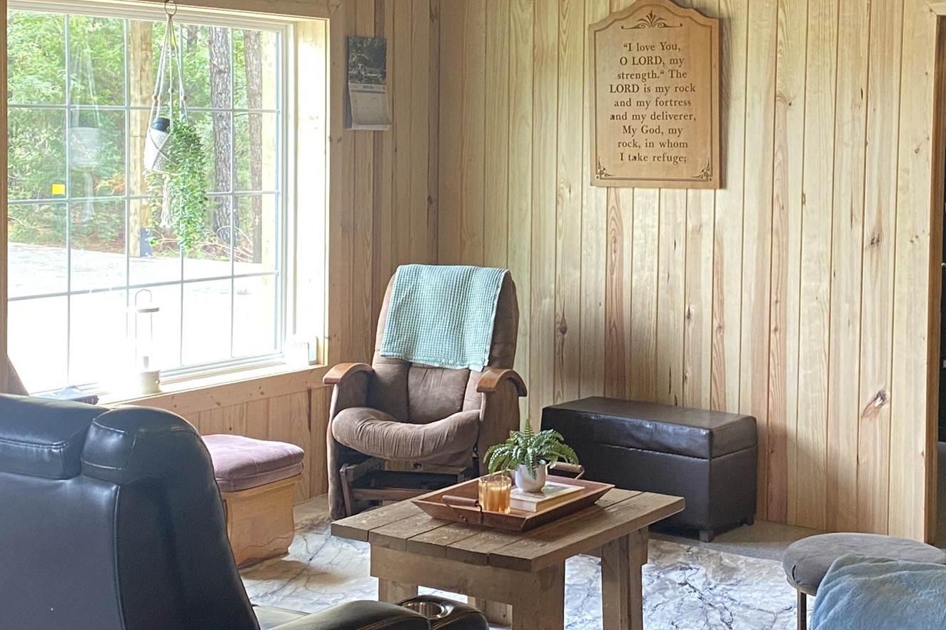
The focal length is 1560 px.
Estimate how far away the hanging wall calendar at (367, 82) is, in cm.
624.2
